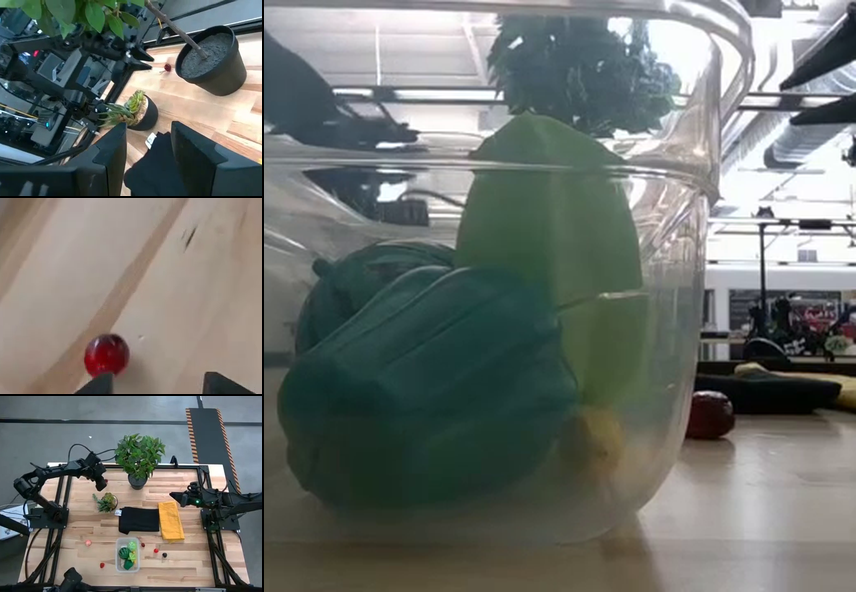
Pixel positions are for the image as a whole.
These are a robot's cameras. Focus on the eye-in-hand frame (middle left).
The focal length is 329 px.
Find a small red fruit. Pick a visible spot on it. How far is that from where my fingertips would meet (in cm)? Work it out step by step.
Where the fingertips would meet: pixel (164, 389), depth ≈ 11.0 cm
Small red fruit: pixel (106, 356), depth ≈ 15.7 cm
Forward = object depth - fingertip depth = 15.7 - 11.0 = 4.7 cm
Right of the fingertips ≈ -2.3 cm
Down from the fingertips ≈ -0.7 cm
Straight-line distance = √(forward² + right² + down²) = √(4.7² + (-2.3)² + (-0.7)²) = 5.3 cm
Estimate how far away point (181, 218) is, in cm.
18.9
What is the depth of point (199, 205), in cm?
19.1
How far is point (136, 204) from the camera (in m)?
0.189
